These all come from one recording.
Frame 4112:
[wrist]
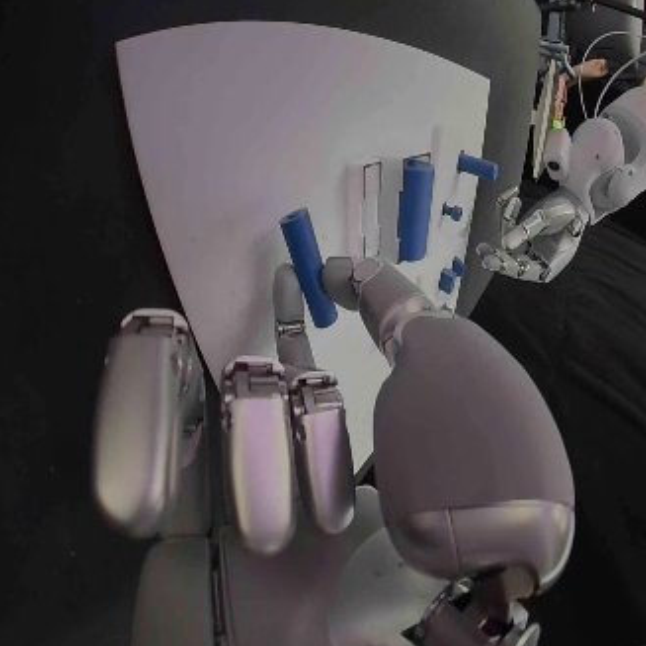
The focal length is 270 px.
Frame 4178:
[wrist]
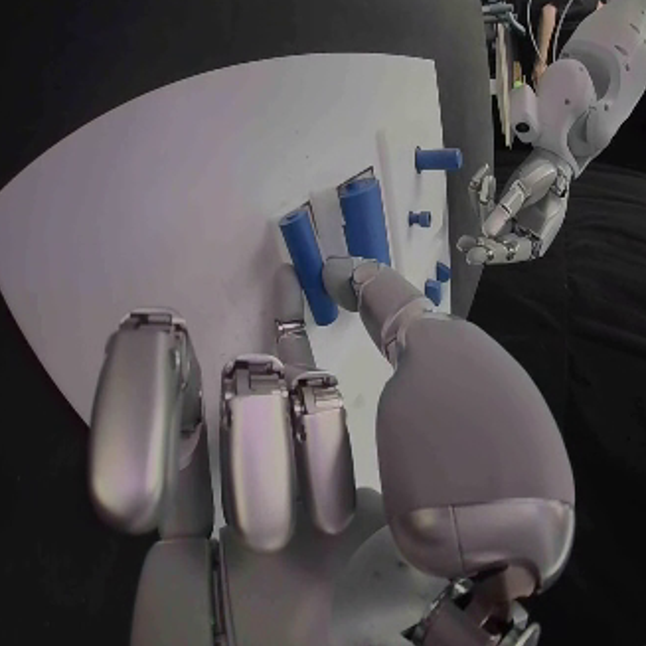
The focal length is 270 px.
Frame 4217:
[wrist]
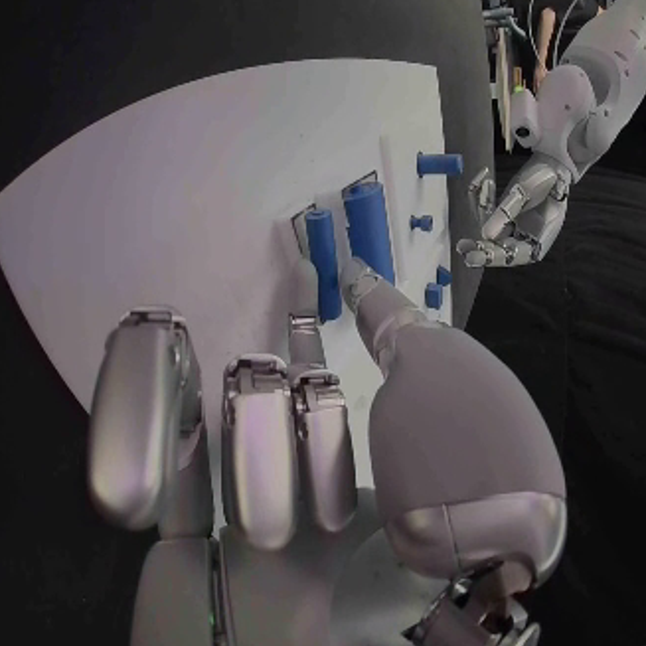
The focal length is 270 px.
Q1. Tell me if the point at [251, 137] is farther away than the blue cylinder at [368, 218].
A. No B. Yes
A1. A. No

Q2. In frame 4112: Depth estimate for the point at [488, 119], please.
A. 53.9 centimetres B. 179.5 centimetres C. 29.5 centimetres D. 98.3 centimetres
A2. C. 29.5 centimetres

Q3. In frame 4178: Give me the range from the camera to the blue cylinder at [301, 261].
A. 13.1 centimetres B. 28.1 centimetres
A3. A. 13.1 centimetres

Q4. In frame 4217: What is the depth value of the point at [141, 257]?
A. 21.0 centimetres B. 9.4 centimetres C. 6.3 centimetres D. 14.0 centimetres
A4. B. 9.4 centimetres

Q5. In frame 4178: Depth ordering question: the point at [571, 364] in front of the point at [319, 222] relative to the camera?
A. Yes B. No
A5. B. No

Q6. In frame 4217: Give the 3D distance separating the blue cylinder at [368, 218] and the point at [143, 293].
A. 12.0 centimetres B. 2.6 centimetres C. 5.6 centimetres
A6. A. 12.0 centimetres

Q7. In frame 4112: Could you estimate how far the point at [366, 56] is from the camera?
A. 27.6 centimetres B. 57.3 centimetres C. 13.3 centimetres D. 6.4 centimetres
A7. C. 13.3 centimetres

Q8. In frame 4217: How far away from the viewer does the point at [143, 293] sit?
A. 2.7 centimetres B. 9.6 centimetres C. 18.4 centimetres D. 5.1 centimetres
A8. B. 9.6 centimetres

